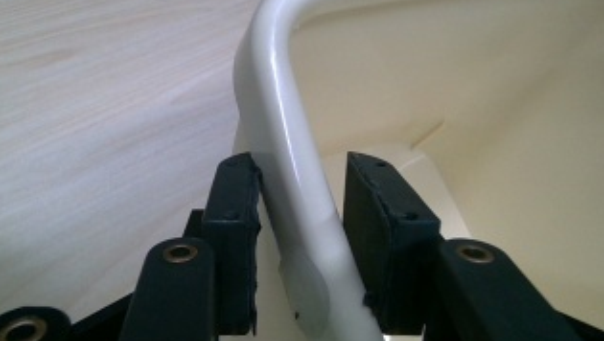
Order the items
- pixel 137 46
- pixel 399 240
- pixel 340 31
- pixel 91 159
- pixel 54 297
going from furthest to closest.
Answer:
1. pixel 137 46
2. pixel 91 159
3. pixel 54 297
4. pixel 340 31
5. pixel 399 240

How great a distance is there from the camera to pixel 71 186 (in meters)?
0.21

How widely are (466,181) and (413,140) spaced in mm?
38

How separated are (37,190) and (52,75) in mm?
69

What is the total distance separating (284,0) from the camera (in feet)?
0.31

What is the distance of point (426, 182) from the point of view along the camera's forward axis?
0.856 ft

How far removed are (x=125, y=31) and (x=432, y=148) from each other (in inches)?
7.96

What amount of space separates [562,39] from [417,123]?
2.98 inches

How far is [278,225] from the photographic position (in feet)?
0.30

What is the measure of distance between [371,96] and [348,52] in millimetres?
45

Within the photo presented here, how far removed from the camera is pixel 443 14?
0.15 m

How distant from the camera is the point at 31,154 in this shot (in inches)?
8.14

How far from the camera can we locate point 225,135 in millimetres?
243

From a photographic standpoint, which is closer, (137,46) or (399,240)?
(399,240)

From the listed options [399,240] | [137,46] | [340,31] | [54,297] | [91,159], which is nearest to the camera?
[399,240]

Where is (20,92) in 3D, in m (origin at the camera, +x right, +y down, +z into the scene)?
(-0.157, -0.043, 0.216)

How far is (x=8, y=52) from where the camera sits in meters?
0.22

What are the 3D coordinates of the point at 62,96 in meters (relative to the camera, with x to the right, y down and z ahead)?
(-0.135, -0.042, 0.222)

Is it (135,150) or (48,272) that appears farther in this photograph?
(135,150)

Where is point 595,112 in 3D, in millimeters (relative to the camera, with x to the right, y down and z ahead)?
(121, -24, 183)

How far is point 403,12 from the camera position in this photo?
136 millimetres

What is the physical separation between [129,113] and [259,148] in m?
0.17

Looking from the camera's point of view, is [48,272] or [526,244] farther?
[526,244]
